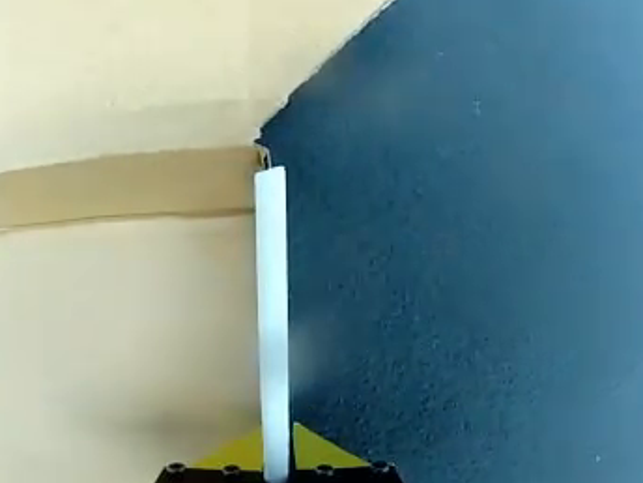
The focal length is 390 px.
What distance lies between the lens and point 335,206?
0.373 feet

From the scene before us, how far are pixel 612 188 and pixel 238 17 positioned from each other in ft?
0.503

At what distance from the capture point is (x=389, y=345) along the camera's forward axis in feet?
0.365

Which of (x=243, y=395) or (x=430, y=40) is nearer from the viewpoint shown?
(x=243, y=395)

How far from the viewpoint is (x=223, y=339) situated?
0.343 feet

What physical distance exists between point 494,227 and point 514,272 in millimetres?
16

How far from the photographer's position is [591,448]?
0.379 ft

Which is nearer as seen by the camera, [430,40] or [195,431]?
[195,431]

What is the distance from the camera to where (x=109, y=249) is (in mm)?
103

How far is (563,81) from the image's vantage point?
129 millimetres

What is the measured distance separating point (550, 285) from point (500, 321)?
25 millimetres

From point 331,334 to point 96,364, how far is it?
71mm

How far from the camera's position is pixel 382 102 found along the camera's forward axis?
0.119m

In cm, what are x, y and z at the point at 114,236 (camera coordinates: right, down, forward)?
(-6.0, -0.3, 10.4)

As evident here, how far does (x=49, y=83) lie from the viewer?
4.26 inches

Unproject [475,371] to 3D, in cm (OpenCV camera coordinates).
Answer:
(5.0, 3.9, 11.3)

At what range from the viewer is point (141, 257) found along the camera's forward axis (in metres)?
0.104

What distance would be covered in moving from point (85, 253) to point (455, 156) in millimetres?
118

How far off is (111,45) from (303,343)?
0.393ft

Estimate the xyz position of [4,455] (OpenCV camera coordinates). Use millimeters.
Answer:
(-113, 73, 90)
